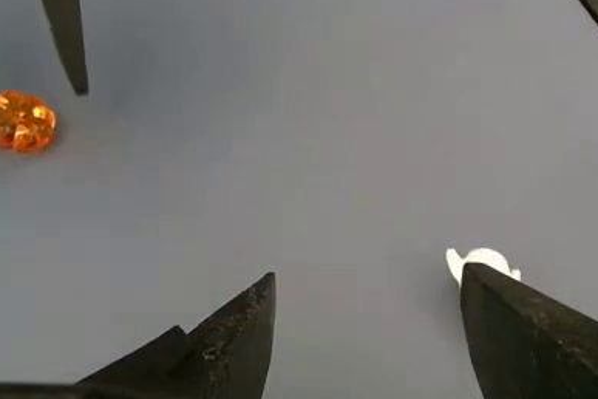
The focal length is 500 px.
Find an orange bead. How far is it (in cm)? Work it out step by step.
Pixel: (17, 122)
Endpoints: (17, 92), (17, 150)
Span in the image = 150 - 92 = 58 px
True span ≈ 2.1 cm
Distance = focal length * true span / span in the image = 500 * 2.1 / 58 = 18.1 cm
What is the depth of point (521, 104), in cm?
20.3
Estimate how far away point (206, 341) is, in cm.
7.0
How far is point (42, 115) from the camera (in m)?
0.176
